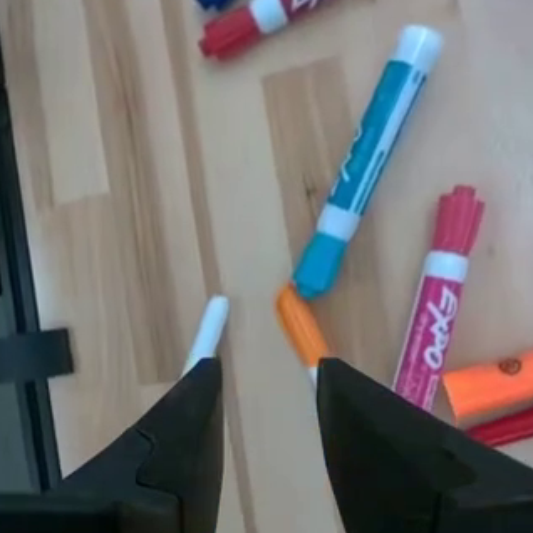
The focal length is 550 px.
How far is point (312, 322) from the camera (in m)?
0.24
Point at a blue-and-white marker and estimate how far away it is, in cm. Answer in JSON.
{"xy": [411, 62], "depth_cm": 22.2}
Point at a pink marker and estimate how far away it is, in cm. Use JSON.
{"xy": [414, 381], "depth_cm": 22.2}
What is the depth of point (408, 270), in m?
0.24
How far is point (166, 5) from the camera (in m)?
0.27
